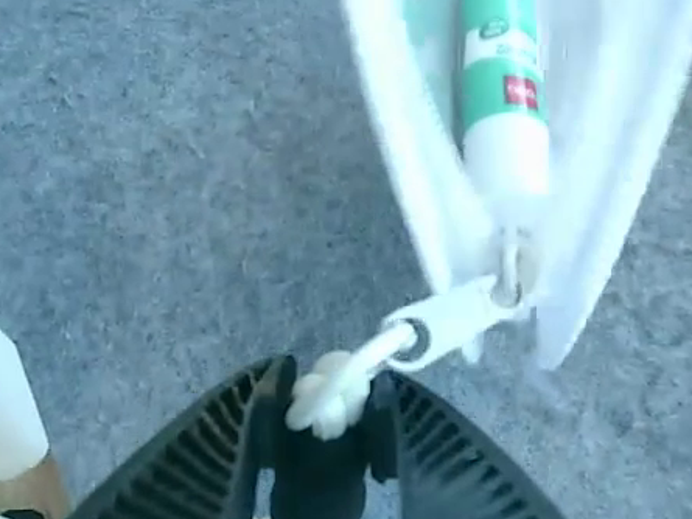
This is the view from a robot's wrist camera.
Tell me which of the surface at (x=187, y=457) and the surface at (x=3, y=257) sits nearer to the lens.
surface at (x=187, y=457)
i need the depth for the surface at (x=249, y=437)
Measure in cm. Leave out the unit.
11
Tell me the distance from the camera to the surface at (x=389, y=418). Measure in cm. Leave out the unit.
11
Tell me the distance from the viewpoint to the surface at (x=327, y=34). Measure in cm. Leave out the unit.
32
